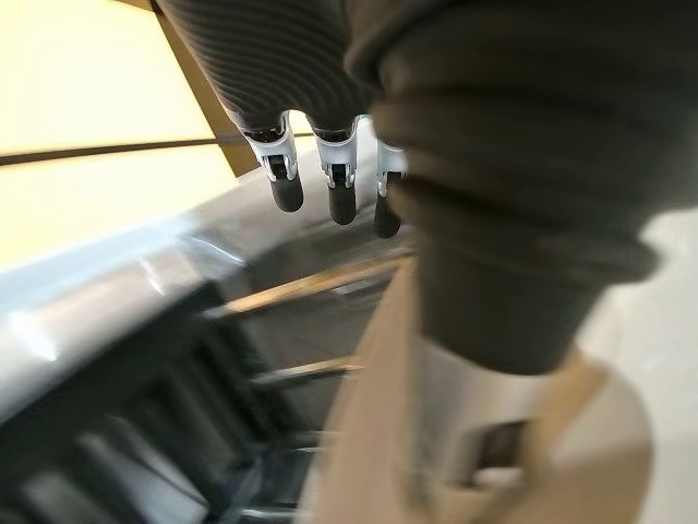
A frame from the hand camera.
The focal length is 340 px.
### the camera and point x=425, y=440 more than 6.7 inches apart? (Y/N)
N.

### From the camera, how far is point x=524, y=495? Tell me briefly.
Estimated at 5 inches.

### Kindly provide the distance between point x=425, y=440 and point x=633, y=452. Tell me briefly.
4 inches

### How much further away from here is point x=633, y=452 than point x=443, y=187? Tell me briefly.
Roughly 3 inches farther from the camera.

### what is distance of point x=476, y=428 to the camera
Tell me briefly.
3 inches from the camera.

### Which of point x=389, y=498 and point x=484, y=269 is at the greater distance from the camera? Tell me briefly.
Point x=389, y=498, I'd say.

